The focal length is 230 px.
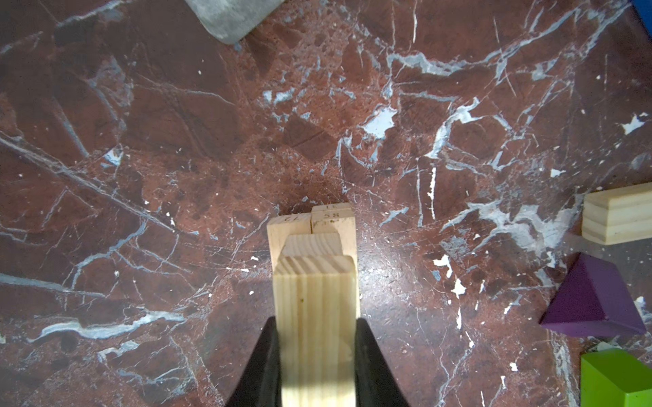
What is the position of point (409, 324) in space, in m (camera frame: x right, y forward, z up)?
(0.064, 0.173, -0.086)

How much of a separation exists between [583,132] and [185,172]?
0.256 meters

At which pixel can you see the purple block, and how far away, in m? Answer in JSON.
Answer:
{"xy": [592, 303], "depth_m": 0.145}

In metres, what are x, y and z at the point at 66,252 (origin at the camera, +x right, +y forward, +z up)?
(-0.186, 0.164, -0.033)

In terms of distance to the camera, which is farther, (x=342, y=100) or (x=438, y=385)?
(x=438, y=385)

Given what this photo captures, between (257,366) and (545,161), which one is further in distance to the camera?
(545,161)

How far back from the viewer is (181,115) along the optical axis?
0.144 meters

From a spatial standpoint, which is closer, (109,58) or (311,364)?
(311,364)

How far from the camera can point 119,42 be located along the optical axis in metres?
0.136

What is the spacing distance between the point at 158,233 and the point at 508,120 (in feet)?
0.794

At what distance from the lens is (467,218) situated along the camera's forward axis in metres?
0.156

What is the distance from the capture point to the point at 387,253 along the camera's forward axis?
0.530 feet

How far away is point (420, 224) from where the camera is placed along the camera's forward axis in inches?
6.17

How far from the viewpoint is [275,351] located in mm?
76

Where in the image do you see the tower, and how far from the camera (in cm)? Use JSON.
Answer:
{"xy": [310, 226], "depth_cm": 12.9}

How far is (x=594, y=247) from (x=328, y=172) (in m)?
0.192

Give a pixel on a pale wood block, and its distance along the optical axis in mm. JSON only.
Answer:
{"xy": [313, 282], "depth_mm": 79}

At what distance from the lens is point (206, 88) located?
140 millimetres

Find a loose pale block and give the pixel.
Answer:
[617,218]

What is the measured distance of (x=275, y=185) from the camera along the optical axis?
0.152 m
